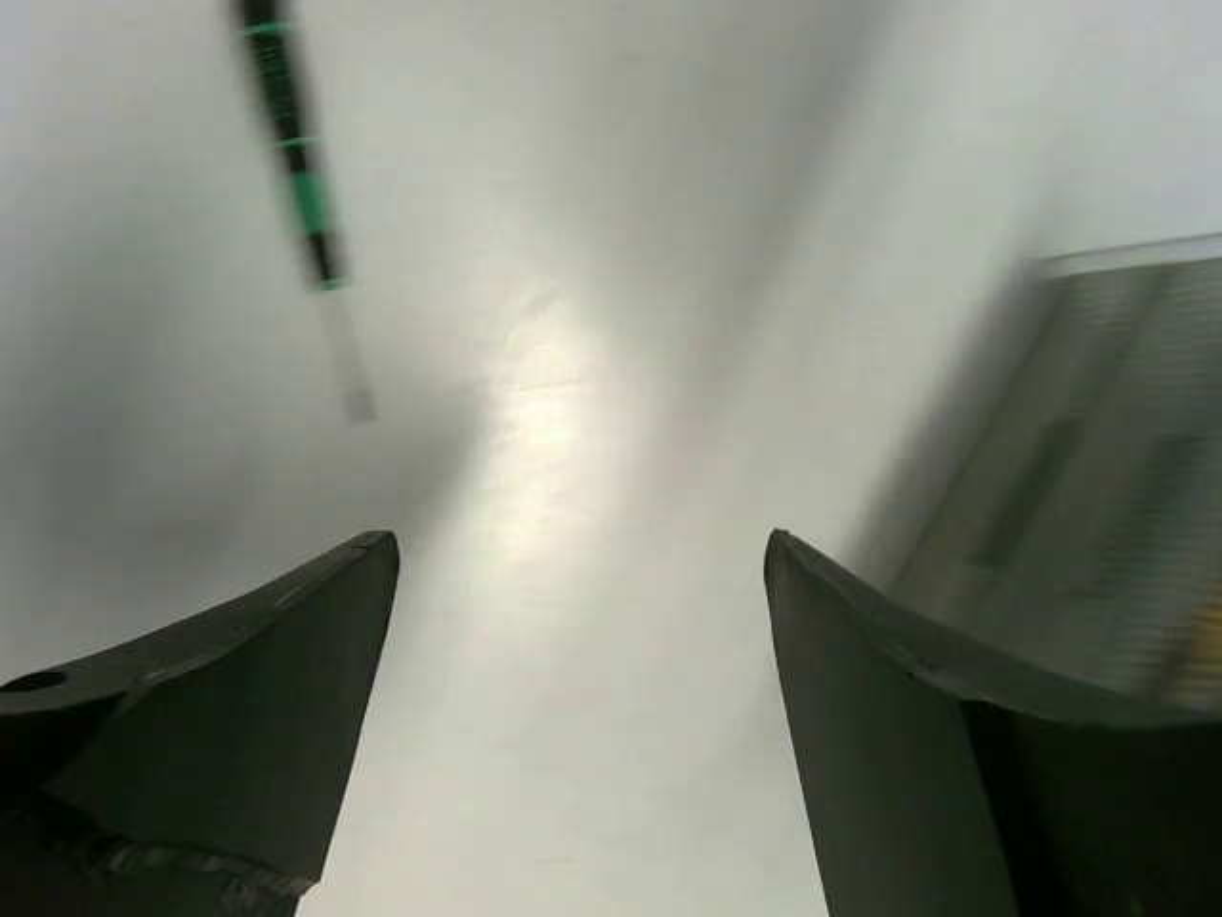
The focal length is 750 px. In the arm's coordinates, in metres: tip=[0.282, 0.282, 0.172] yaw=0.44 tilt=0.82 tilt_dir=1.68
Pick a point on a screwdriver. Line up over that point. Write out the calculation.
Screwdriver: at (294, 125)
Going straight down, the gripper lands at: (465, 464)
Offset right in the picture ≈ -0.058 m
Offset up in the picture ≈ 0.123 m
Picture right, in the arm's axes = (cos(yaw), sin(yaw)) = (cos(0.44), sin(0.44)) = (0.905, 0.426)
Picture up, in the arm's axes = (-sin(yaw), cos(yaw)) = (-0.426, 0.905)
Move = offset right × picture right + offset up × picture up = -0.058 × (0.905, 0.426) + 0.123 × (-0.426, 0.905) = (-0.105, 0.087) m
Goal = tip + move = (0.282, 0.282) + (-0.105, 0.087) = (0.177, 0.369) m
Distance to move = √((-0.105)² + 0.087²) = 0.136 m
Already lined up (within 0.02 m)? 0.136 ≥ 0.02, so no
